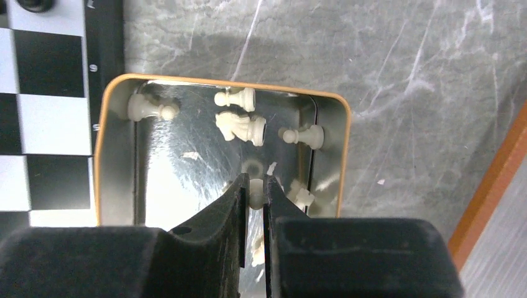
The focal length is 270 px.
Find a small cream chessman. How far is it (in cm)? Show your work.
Location: (242, 99)
Opposite edges: (214, 99), (255, 99)
Apparent size = 255 − 214 = 41 px
Real size ≈ 2.6 cm
Depth = focal length × real size / apparent size = 270 × 2.6 / 41 = 17.1 cm
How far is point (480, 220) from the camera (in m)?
0.196
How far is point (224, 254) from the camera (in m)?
0.075
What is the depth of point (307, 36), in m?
0.174
